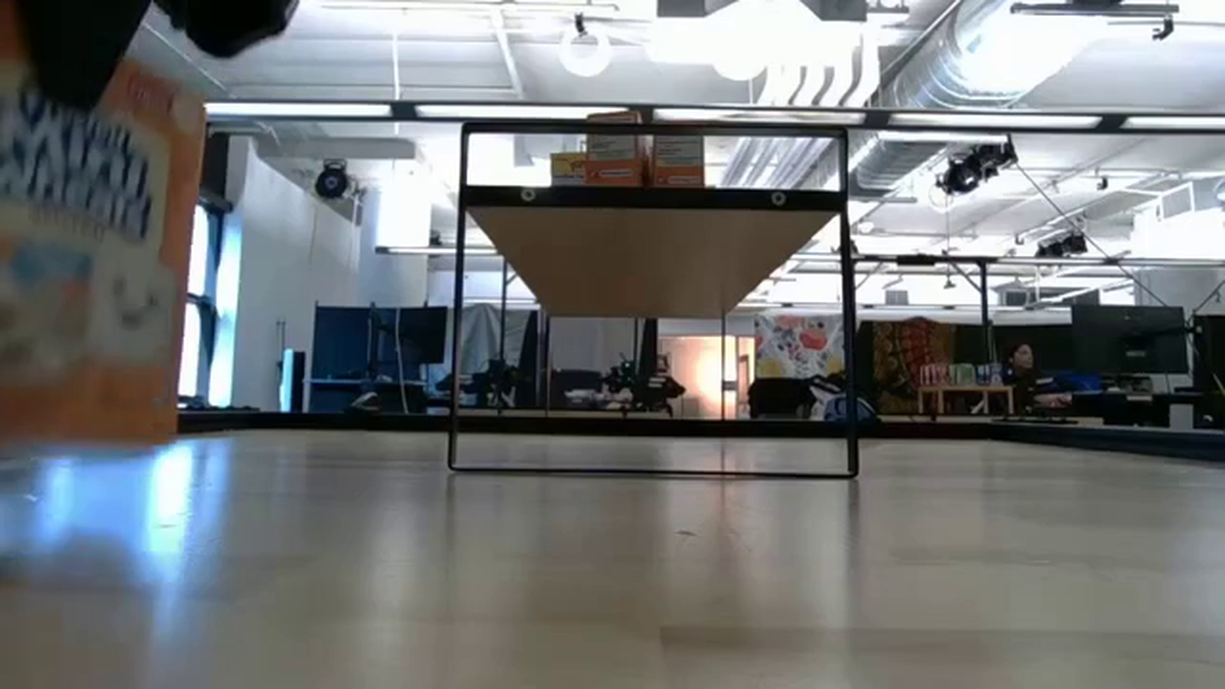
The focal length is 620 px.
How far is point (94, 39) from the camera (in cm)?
18.1
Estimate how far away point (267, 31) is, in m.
0.27
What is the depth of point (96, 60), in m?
0.18
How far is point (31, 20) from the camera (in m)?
0.17
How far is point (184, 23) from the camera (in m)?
0.27
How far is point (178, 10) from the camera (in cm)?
26.3
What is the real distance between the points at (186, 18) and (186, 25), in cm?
0.3
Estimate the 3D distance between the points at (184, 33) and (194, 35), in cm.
1.4
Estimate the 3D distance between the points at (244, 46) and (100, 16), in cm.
10.1
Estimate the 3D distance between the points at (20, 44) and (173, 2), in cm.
6.6
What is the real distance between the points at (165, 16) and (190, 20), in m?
0.02
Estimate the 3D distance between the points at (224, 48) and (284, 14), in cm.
4.0
